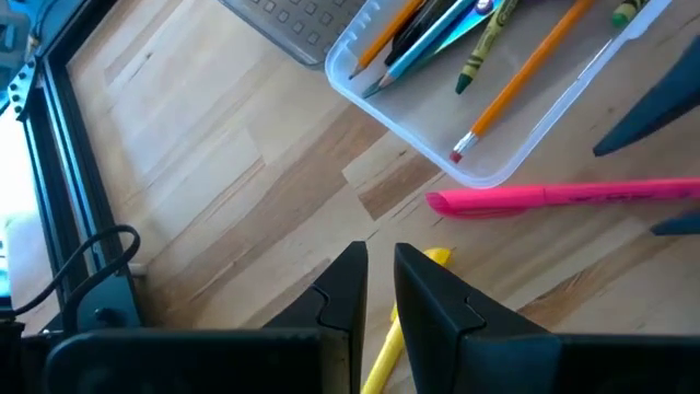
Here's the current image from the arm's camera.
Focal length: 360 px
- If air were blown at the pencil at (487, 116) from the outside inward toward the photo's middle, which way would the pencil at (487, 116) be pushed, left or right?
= left
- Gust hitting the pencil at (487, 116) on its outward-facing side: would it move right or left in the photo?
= left
